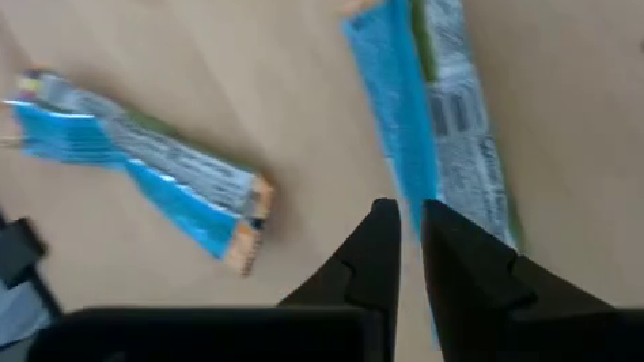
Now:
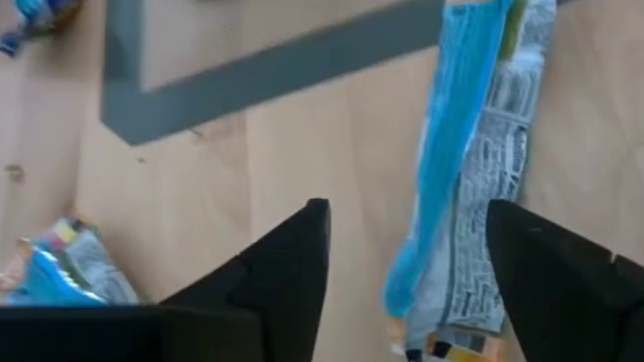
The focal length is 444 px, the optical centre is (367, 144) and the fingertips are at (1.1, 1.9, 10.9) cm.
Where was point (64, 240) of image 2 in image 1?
[32, 89]
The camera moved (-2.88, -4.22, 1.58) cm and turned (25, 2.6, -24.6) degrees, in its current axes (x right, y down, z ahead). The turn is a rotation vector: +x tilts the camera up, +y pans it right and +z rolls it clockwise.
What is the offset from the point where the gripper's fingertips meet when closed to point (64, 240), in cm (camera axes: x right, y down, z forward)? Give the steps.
Same point in image 1: (32, 89)
Lens distortion: small
Corrected for the turn = (32, 89) rotated by (-25, -2.6, 24.6) degrees = (23, 138)
Parallax in y = 138 − 240 = -102 px
Pixels from centre = 138 − 144 = -6 px
Depth = (focal length × move down − pixels from centre × move ahead) / parallax = (444 × (-4.22) − (-6) × 1.58) / (-102) = (-1873.68 − (-9.48)) / (-102) = -1864.2 / (-102) = 18.3 cm
Right of the camera ≈ -12.7 cm
Down from the camera ≈ 4.0 cm
Offset = (right, down, depth) − fingertips = (-12.7, 4.0, 18.3) − (1.1, 1.9, 10.9) = (-13.8, 2.1, 7.4) cm
If I closed now, would that point be between the fingertips? no
